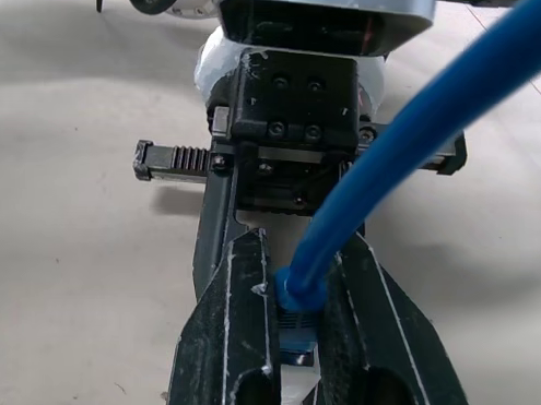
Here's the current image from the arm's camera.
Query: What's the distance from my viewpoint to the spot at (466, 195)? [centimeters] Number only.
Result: 18.3
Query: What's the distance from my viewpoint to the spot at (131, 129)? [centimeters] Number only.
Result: 18.0
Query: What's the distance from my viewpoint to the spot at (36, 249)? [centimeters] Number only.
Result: 13.9
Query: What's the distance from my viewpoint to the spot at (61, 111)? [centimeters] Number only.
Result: 18.0
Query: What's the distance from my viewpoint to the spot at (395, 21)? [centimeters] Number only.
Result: 8.0
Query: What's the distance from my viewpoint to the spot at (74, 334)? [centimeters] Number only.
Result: 12.5
